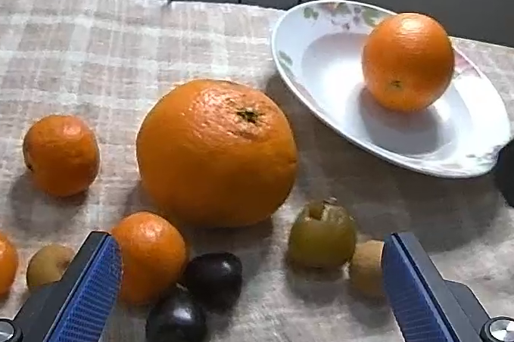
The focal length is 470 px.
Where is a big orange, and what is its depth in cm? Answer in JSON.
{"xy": [216, 153], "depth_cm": 18.9}
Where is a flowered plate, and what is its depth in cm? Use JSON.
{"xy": [307, 61], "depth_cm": 31.4}
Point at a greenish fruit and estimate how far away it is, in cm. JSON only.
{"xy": [322, 235], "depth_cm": 20.4}
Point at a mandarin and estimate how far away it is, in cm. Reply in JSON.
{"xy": [61, 156], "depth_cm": 19.5}
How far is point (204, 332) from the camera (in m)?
0.165
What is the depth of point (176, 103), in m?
0.203
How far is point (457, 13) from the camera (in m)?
0.599
